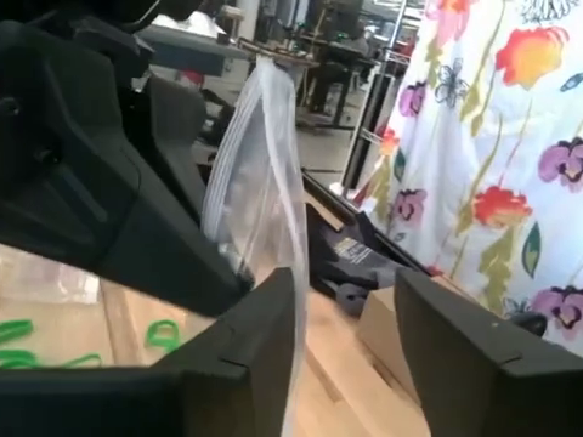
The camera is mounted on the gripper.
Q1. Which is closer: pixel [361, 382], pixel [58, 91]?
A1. pixel [58, 91]

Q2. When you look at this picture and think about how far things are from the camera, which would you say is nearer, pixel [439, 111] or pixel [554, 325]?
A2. pixel [554, 325]

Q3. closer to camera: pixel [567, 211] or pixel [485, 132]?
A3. pixel [567, 211]

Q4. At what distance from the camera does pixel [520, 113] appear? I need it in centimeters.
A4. 110.7 cm

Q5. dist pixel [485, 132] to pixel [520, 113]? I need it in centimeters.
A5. 11.8 cm

